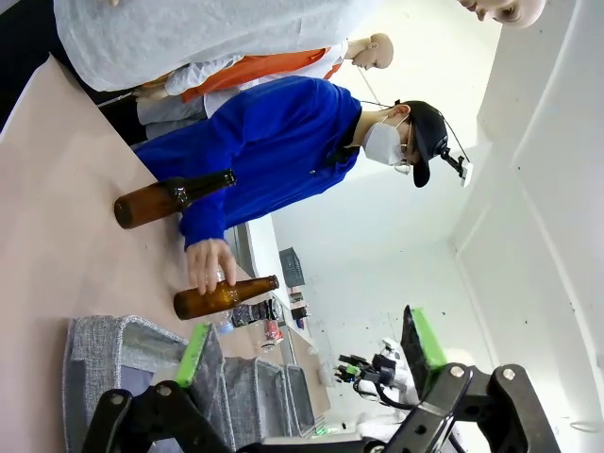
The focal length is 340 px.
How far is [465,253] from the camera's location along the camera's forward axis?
2935 mm

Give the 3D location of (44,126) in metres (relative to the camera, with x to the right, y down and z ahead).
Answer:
(-0.320, -0.132, 0.328)

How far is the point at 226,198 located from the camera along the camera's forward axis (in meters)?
0.89

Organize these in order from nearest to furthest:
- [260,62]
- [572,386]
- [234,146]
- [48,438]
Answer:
[48,438]
[234,146]
[260,62]
[572,386]

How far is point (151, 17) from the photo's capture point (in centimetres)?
33.1

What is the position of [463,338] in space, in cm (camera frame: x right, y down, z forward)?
(151.3, 98.8, 285.4)

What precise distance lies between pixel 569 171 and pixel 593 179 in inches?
6.93

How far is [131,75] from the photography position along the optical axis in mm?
418

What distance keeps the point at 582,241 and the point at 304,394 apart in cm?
165.1

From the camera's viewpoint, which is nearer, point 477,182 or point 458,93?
point 458,93

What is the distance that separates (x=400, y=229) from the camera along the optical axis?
293.6cm

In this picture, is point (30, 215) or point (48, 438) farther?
point (30, 215)

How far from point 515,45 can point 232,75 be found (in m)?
1.58

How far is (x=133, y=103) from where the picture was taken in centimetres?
113.2

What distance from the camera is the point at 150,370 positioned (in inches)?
16.54

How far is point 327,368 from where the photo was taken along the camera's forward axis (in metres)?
2.94

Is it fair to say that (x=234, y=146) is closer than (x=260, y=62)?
Yes

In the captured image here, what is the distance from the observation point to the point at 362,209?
2567 millimetres

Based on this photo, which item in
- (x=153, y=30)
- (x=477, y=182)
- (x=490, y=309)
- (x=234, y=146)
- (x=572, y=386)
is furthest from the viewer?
(x=490, y=309)

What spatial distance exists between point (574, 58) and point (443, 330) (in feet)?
8.31

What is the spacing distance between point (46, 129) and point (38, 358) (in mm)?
273

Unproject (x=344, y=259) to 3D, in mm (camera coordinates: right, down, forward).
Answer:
(415, 255, 3256)

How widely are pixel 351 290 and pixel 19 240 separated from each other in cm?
314.4
